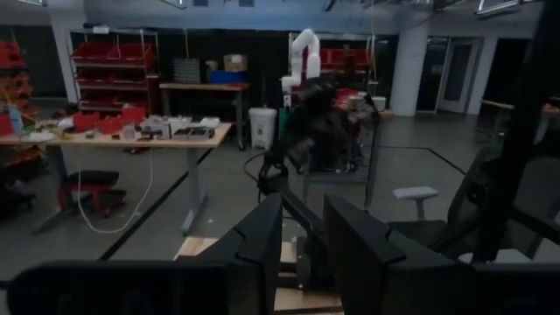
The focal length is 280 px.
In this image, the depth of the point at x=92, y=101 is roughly 442 cm.
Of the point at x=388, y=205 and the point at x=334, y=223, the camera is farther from the point at x=388, y=205.
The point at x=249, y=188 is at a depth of 332 cm.
